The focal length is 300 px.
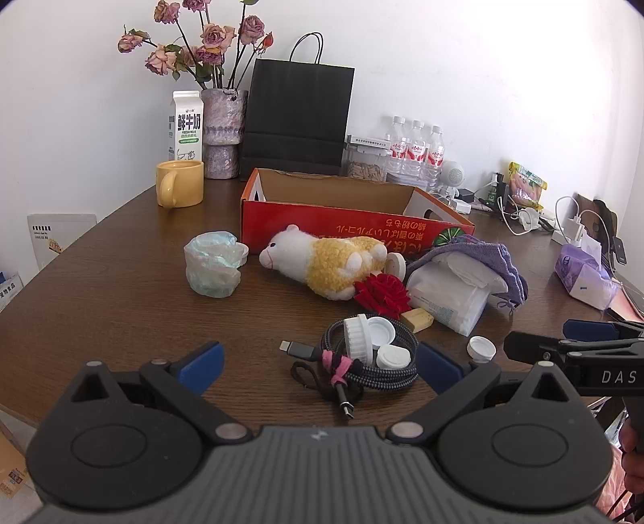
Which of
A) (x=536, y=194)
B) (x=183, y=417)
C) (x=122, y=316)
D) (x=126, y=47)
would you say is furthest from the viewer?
(x=536, y=194)

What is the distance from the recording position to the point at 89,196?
79.3 cm

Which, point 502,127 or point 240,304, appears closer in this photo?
point 240,304

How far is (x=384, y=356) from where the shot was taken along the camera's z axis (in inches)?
9.00

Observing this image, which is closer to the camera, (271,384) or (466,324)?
(271,384)

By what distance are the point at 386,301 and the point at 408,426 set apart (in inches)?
8.38

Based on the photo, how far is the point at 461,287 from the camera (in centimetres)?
28.6

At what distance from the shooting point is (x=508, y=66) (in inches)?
27.36

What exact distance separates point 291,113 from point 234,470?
0.76m

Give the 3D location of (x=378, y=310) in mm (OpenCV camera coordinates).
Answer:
(53, 37, 271)

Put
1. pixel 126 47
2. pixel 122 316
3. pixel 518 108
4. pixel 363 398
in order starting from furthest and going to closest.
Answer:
pixel 518 108
pixel 126 47
pixel 122 316
pixel 363 398

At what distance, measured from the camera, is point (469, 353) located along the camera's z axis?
0.834 feet

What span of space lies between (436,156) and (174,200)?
2.327 feet

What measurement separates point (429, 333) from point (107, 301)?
1.076ft

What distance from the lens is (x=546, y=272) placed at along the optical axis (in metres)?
0.48

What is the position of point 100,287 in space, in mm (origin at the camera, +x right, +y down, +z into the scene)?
(-243, 20, 267)

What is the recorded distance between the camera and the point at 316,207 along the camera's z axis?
354 millimetres

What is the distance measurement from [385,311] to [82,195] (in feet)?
3.52

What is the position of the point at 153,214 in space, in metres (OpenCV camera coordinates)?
(-0.294, -0.097, 0.469)

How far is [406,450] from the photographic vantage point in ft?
0.17

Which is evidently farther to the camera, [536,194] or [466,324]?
[536,194]

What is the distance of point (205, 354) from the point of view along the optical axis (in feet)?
0.37

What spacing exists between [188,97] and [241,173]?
0.24 m
